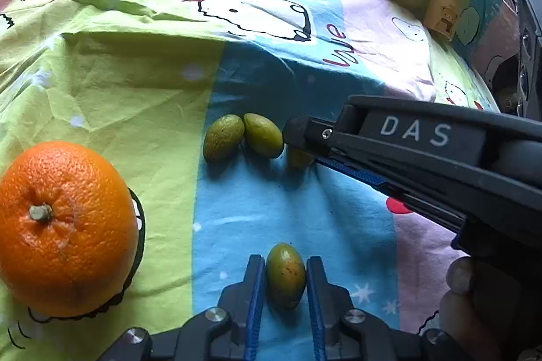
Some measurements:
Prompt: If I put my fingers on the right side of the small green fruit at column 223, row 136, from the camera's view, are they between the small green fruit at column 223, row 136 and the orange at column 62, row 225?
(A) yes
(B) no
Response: (B) no

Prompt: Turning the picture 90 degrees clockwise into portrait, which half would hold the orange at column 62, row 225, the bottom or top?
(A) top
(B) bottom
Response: (A) top

